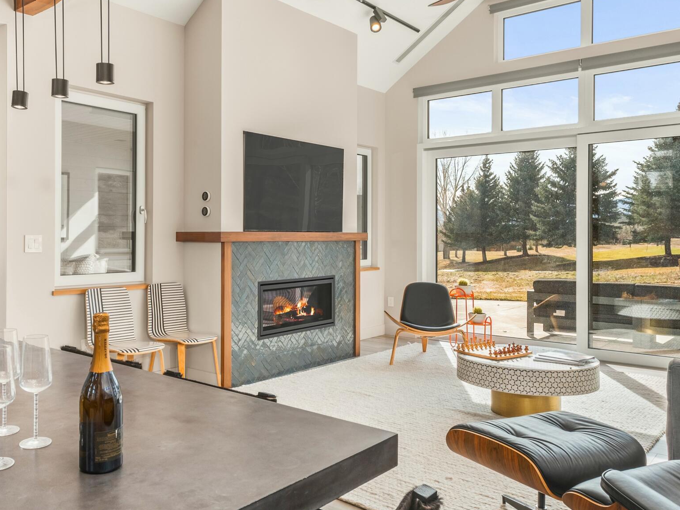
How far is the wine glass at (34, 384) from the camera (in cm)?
148.6
